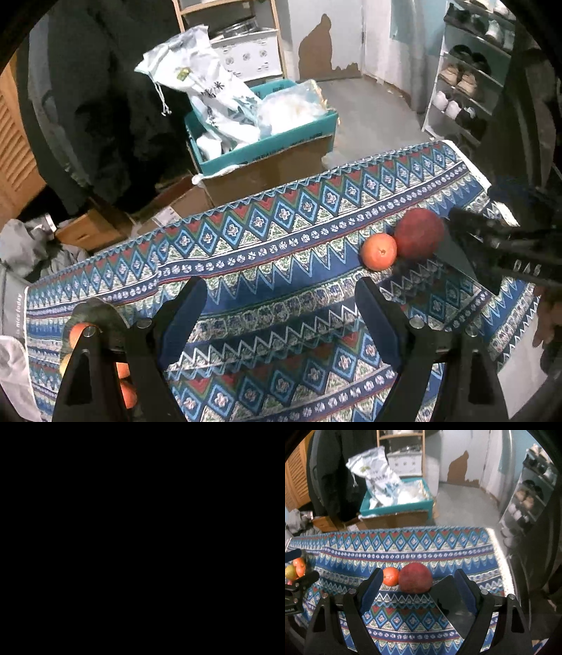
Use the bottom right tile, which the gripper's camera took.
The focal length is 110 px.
> What's the camera depth reading for the point at (371, 489) (cm)?
45.7
> Which one is more in the foreground, the dark glassy dish at (451, 599) or the blue patterned tablecloth at (423, 541)?
dark glassy dish
> How far is the bigger dark red round fruit at (415, 578) from me, looking through this camera (cm)?
18.9
